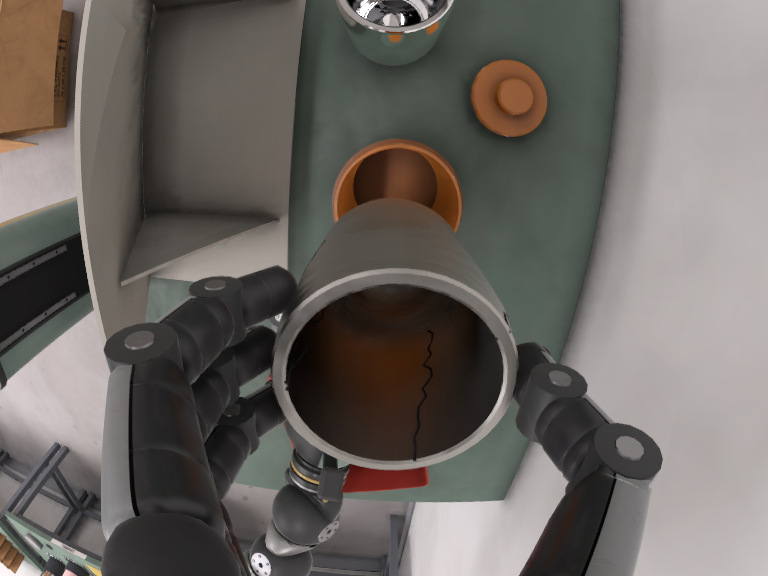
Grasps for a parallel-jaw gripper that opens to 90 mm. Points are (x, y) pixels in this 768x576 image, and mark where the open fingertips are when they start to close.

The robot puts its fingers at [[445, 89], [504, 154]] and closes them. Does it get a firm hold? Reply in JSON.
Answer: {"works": false, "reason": "slips"}

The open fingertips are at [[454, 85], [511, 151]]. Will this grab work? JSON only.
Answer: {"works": false, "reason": "slips"}

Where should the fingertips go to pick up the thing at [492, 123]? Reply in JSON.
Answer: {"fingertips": [[491, 58], [519, 139]]}

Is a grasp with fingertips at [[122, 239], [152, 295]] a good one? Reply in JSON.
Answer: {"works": true}

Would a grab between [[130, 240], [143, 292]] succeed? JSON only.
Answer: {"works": true}

